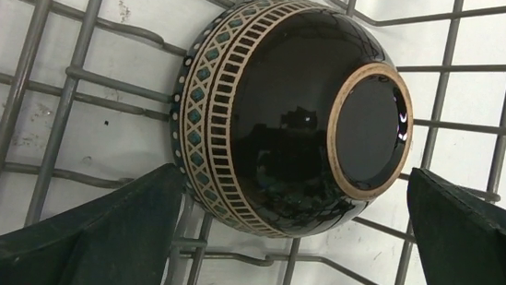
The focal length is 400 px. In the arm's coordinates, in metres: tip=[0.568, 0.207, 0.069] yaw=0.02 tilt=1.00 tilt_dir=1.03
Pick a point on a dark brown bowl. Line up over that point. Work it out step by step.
Dark brown bowl: at (300, 118)
Spot straight below the gripper: (293, 171)
Gap right in the picture ≈ -0.005 m
Gap up in the picture ≈ 0.020 m
Picture right, in the arm's axes = (cos(yaw), sin(yaw)) = (cos(0.02), sin(0.02)) = (1.000, 0.020)
Picture up, in the arm's axes = (-sin(yaw), cos(yaw)) = (-0.020, 1.000)
Move = gap right × picture right + gap up × picture up = -0.005 × (1.000, 0.020) + 0.020 × (-0.020, 1.000) = (-0.005, 0.020) m
New position = tip + move = (0.568, 0.207) + (-0.005, 0.020) = (0.563, 0.227) m
Length of the move = √((-0.005)² + 0.020²) = 0.021 m
Already lined up (within 0.02 m)? 0.021 ≥ 0.02, so no
